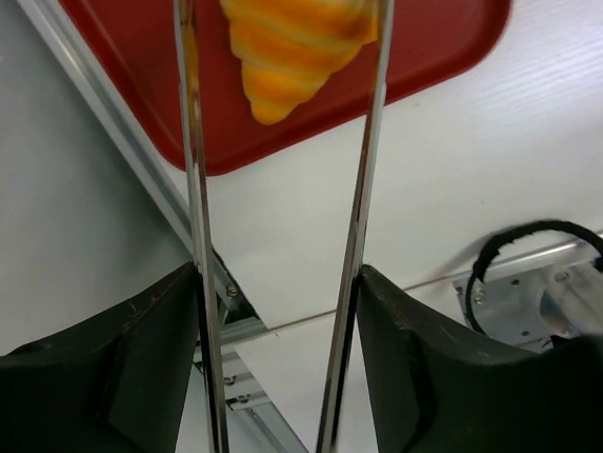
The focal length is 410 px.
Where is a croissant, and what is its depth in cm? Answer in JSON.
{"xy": [301, 22], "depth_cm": 18.8}
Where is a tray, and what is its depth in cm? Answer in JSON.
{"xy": [451, 12], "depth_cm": 22.6}
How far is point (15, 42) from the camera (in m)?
0.275
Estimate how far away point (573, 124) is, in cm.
25.9
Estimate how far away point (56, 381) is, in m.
0.060
